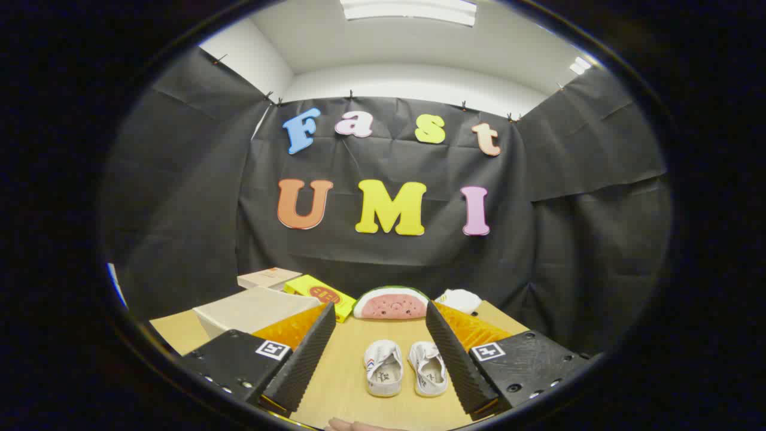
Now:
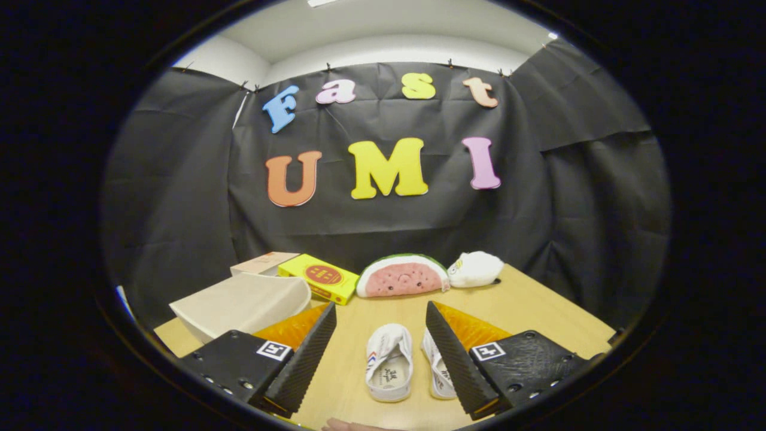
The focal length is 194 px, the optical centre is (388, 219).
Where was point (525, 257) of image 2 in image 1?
[502, 296]
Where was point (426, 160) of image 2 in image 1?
[426, 204]
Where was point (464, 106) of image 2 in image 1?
[468, 154]
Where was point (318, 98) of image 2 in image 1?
[337, 127]
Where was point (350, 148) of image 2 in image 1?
[360, 184]
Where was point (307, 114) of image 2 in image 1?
[324, 142]
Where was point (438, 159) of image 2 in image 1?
[438, 204]
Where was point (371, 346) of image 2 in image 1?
[369, 355]
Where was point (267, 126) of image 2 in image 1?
[285, 145]
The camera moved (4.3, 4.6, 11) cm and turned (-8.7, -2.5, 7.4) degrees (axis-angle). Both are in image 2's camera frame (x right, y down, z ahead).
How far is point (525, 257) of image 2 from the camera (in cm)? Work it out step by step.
Match in image 1: (502, 296)
Lens distortion: too large to triangulate
Estimated depth ≈ 83.0 cm
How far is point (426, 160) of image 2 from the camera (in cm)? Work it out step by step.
Match in image 1: (426, 204)
Lens distortion: too large to triangulate
Estimated depth ≈ 85.5 cm
